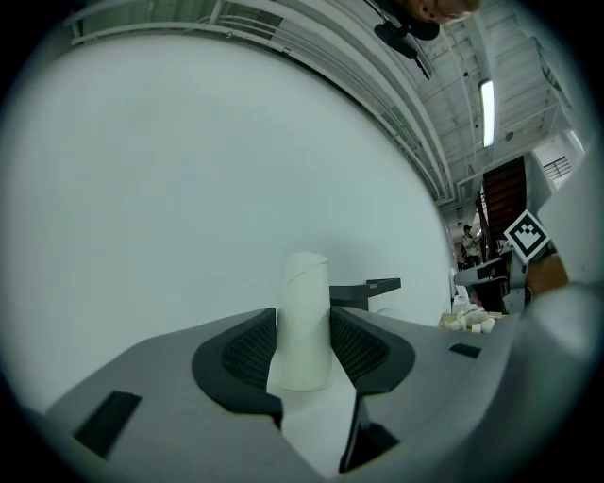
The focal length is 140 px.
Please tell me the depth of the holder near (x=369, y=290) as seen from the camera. I'd estimate 7.3 inches.
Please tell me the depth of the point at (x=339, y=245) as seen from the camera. I'd estimate 12.9 inches.
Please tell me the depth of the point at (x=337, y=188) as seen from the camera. I'd estimate 15.3 inches.
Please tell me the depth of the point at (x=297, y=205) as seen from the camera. I'd estimate 11.6 inches.
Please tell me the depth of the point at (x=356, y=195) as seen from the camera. I'd estimate 17.1 inches.
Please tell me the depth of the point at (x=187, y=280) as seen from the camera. I'd estimate 6.3 inches.
